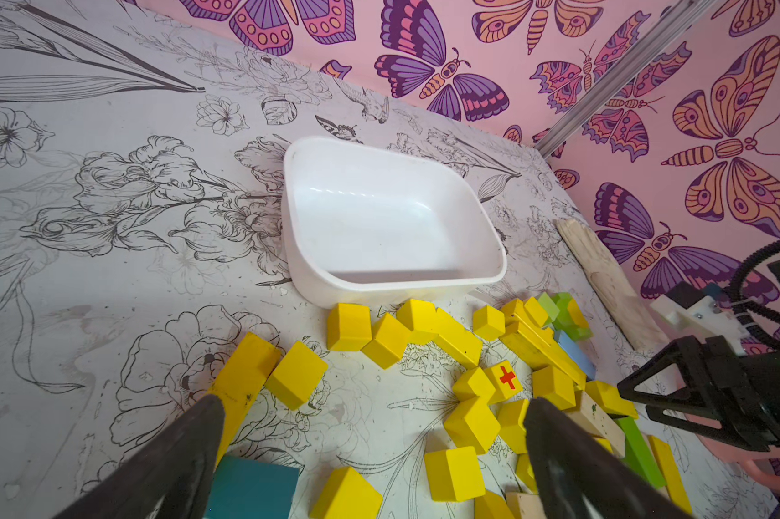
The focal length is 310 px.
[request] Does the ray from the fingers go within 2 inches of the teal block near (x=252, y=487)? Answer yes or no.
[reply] No.
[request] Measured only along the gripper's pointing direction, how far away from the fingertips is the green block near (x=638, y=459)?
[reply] 4.9 inches.
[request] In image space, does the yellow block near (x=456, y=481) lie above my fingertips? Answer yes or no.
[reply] No.
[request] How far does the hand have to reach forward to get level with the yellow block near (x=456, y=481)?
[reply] 2.5 inches.
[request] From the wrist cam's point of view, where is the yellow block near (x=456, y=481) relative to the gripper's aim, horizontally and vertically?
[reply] 2.3 inches to the right, then 6.3 inches down.
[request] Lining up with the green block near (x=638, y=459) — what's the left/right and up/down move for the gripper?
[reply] 10.8 inches to the right, then 9.7 inches down.
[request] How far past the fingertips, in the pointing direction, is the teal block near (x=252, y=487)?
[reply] 1.4 inches.
